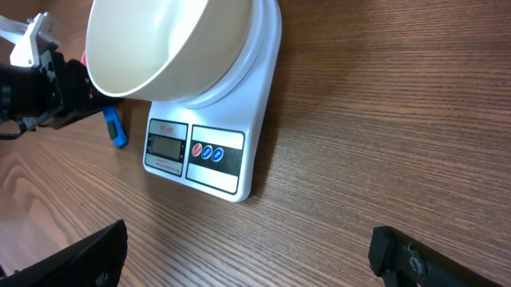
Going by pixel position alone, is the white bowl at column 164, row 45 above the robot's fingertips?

Yes.

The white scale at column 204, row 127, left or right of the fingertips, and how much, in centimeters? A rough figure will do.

5 cm to the left, roughly.

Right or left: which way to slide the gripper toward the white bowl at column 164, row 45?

From what I can see, left.

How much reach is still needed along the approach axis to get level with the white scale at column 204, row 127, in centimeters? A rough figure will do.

That'd be 16 cm.

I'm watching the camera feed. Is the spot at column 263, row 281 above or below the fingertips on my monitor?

The spot at column 263, row 281 appears below the fingertips in the image.

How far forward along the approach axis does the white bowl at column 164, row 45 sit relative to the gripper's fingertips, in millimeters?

Approx. 220 mm.

